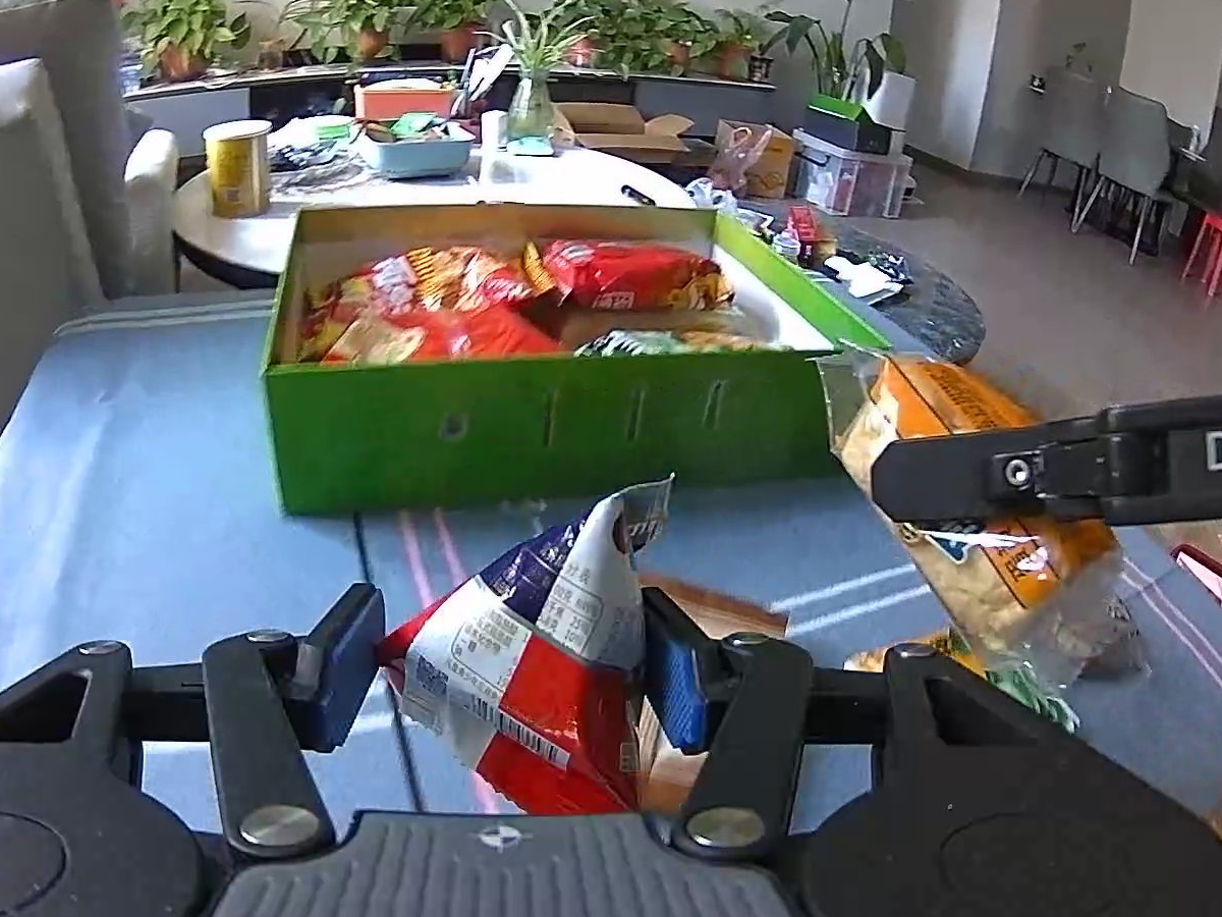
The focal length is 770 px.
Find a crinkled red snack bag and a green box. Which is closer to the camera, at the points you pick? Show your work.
Crinkled red snack bag: at (599, 274), depth ≈ 40.3 cm
Green box: at (542, 426), depth ≈ 30.4 cm
Comparison: 30.4 < 40.3
Closer to the camera: green box
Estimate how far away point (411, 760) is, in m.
0.21
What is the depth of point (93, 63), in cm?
49.1
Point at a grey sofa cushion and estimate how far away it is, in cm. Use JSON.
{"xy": [55, 16], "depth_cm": 44.0}
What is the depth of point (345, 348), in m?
0.32
